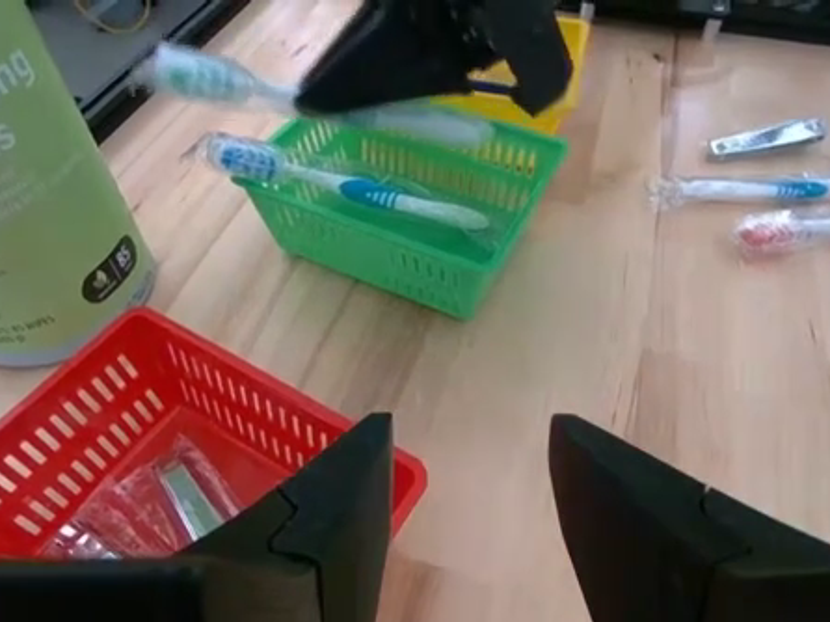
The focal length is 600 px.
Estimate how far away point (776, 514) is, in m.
0.261
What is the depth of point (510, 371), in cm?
30.8
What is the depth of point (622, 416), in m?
0.292
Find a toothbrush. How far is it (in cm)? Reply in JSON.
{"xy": [242, 157], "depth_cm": 30.1}
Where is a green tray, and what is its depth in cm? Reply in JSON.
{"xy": [421, 259], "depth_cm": 28.6}
